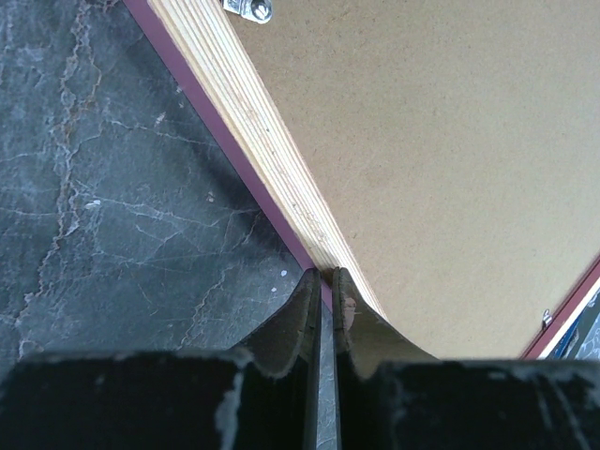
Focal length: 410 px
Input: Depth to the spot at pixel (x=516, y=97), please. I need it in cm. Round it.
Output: Somewhere near 20 centimetres.
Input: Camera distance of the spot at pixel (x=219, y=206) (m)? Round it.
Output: Roughly 0.14 metres from the viewpoint.
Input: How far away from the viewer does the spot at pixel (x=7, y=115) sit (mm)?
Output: Roughly 100 millimetres.
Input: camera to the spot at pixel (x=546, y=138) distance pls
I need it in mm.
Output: The camera is 231 millimetres from the spot at pixel (x=546, y=138).
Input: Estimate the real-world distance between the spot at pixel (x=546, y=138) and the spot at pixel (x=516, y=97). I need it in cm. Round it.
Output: About 5 centimetres apart.
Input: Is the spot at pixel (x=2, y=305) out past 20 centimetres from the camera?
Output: No
